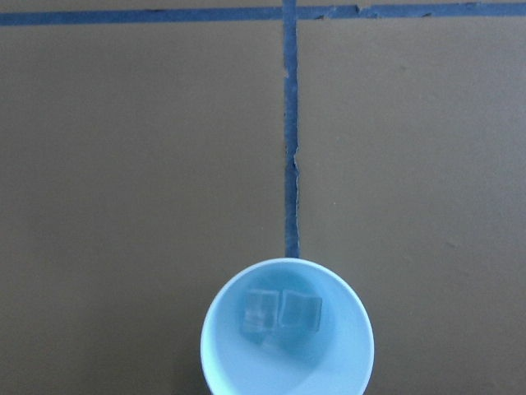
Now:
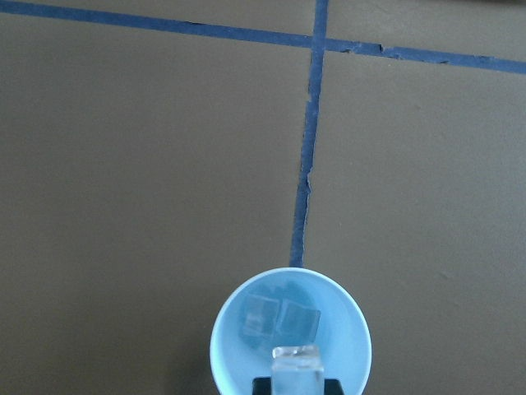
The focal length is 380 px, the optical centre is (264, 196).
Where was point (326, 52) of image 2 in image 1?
[299, 21]
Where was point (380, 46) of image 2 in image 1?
[356, 7]
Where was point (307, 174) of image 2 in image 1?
[294, 155]
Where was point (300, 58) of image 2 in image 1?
[271, 31]
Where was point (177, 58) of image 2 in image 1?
[141, 50]
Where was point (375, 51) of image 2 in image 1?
[351, 13]
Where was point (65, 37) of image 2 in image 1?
[23, 44]
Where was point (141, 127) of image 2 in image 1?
[114, 128]
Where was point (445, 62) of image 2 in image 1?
[429, 15]
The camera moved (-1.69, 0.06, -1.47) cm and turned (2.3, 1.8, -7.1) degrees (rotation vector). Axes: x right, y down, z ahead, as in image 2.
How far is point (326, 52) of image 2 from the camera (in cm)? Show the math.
Match in image 1: (299, 21)
Lens distortion: small
Corrected for the turn = (299, 21) rotated by (-2.3, -1.8, 7.1) degrees = (306, 44)
Shift in x = 306 - 326 = -20 px
Pixels from centre = 306 - 264 = 42 px
Depth = (focal length · move right - pixels from centre · move ahead) / shift = (380 · (-1.69) - 42 · (-1.47)) / (-20) = (-642.2 - (-61.74)) / (-20) = -580.46 / (-20) = 29.0 cm
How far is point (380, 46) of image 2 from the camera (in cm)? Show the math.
Match in image 1: (356, 7)
Lens distortion: small
Corrected for the turn = (356, 7) rotated by (-2.3, -1.8, 7.1) degrees = (363, 39)
Shift in x = 363 - 380 = -17 px
Pixels from centre = 363 - 264 = 99 px
Depth = (focal length · move right - pixels from centre · move ahead) / shift = (380 · (-1.69) - 99 · (-1.47)) / (-17) = (-642.2 - (-145.53)) / (-17) = -496.67 / (-17) = 29.2 cm
